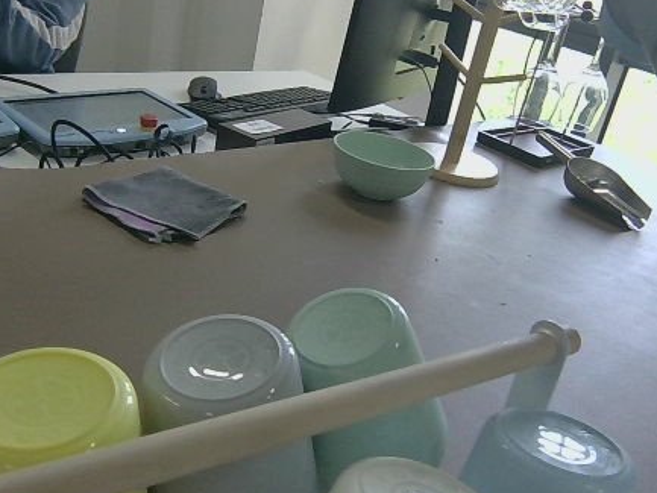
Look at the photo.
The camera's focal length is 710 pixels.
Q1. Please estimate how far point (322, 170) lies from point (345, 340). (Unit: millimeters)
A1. 657

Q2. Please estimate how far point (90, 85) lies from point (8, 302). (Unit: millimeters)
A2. 1006

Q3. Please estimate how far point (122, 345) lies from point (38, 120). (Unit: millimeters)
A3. 789

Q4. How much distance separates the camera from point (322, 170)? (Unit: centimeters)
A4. 94.4

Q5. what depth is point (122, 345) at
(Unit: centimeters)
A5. 52.3

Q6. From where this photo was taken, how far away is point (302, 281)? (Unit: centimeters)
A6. 66.3

